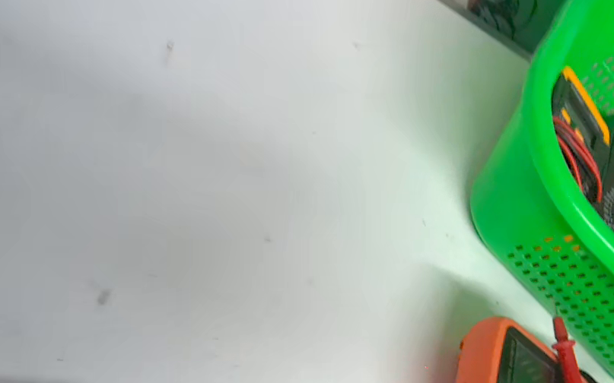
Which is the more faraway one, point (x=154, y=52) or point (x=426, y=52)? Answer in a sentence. Point (x=426, y=52) is more distant.
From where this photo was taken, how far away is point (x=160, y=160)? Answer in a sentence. I'd say 25.3 cm.
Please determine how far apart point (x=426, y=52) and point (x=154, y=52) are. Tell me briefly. Around 18.2 cm.
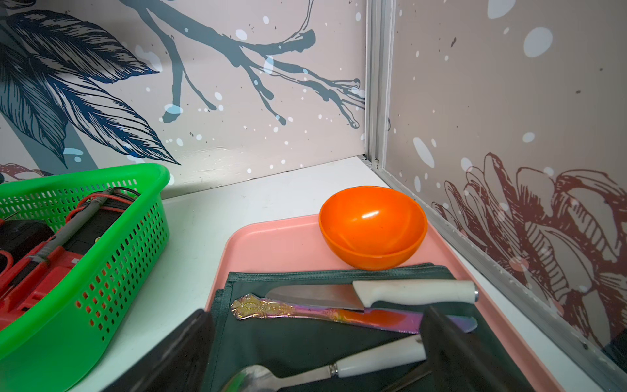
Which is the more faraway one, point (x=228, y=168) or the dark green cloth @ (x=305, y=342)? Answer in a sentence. Point (x=228, y=168) is more distant.
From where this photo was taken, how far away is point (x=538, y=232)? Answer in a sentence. I'd say 24.4 cm.
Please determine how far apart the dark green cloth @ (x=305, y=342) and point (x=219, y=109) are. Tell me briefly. Around 42.7 cm.
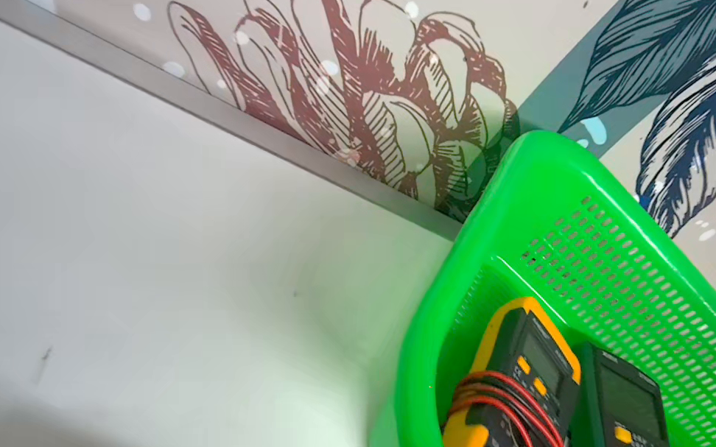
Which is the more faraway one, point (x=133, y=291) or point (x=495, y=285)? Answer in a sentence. Point (x=495, y=285) is more distant.
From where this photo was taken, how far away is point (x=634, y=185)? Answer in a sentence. I'd say 39.2 cm.
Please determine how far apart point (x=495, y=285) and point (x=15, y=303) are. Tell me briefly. Around 27.4 cm.
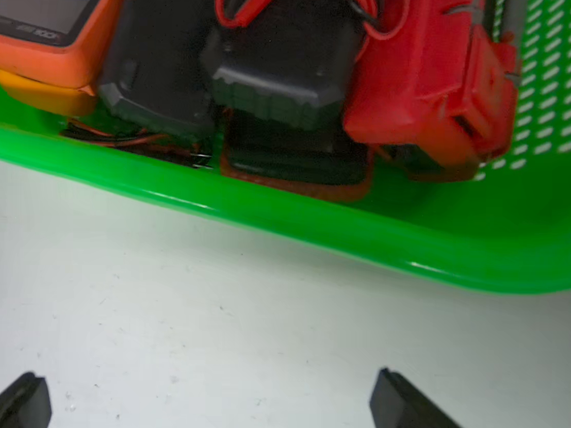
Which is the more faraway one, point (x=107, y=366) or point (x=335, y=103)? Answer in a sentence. Point (x=107, y=366) is more distant.
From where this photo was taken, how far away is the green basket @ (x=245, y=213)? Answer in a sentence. I'd say 13.5 cm.
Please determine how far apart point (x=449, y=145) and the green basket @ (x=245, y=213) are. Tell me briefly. Around 10.7 cm.
